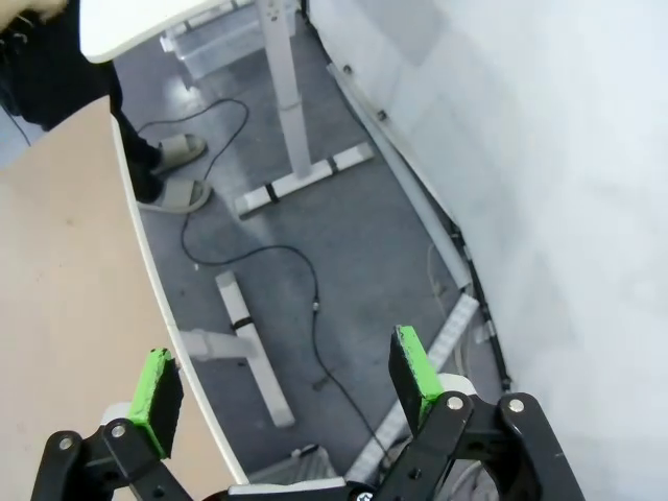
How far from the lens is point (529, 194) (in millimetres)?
714

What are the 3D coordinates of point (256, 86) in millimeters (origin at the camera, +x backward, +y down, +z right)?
(-1425, -708, -322)

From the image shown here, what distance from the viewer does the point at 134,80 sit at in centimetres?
150.5

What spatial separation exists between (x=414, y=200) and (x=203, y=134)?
86.2 cm

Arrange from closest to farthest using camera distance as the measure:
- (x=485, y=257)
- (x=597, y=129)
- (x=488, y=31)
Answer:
(x=597, y=129) → (x=488, y=31) → (x=485, y=257)

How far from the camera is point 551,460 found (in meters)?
0.072

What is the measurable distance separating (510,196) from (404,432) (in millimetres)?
767

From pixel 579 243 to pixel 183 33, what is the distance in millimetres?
1584

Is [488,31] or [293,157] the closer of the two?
[488,31]

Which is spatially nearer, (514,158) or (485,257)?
(514,158)

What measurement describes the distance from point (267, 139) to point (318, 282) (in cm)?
57.9

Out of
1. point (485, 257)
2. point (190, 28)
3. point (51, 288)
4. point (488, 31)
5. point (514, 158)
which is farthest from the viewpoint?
point (190, 28)

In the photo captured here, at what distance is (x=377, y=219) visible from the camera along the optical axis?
1.273 meters

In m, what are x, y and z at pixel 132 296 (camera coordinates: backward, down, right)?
(-0.316, 0.036, -0.188)

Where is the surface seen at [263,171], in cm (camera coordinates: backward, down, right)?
(-133.3, -31.3, -25.8)

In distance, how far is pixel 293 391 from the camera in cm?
114.4

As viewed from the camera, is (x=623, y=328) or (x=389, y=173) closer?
(x=623, y=328)

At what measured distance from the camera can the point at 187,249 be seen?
128.2 cm

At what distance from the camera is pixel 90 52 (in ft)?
1.264

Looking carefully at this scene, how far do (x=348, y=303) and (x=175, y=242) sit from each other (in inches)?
25.86

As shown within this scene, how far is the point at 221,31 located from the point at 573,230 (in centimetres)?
141.6

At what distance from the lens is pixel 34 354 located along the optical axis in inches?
12.24

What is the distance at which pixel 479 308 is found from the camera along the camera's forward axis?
1208mm
